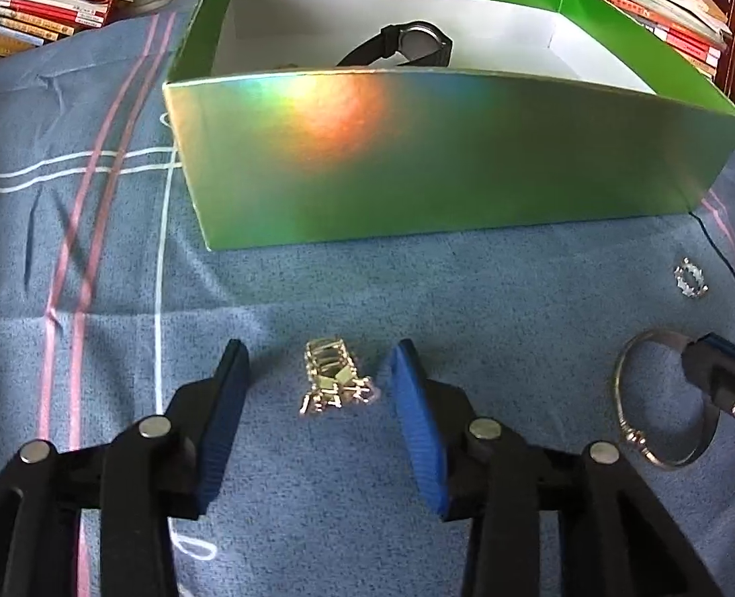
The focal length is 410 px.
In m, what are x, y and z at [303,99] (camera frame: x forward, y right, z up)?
(0.099, -0.016, 0.053)

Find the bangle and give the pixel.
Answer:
(624, 391)

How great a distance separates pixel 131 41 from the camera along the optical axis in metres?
0.24

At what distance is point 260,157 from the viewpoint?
4.49 inches

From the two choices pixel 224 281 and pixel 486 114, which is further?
pixel 224 281

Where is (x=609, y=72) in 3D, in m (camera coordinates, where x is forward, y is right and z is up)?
(0.236, 0.188, 0.159)

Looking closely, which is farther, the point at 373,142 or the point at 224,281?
the point at 224,281

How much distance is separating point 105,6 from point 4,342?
0.33m

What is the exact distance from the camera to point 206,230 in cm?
13.7

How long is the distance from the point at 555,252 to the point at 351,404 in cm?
10.9

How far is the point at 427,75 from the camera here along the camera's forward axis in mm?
99

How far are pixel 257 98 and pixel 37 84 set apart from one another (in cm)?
27.9

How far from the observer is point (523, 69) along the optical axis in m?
0.26

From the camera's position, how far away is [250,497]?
106 mm

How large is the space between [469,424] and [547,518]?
0.06 meters

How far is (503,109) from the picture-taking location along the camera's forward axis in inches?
4.44

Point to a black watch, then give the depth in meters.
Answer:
(406,45), 0.226 meters

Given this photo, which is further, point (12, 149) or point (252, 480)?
point (12, 149)

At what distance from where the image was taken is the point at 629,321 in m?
0.15
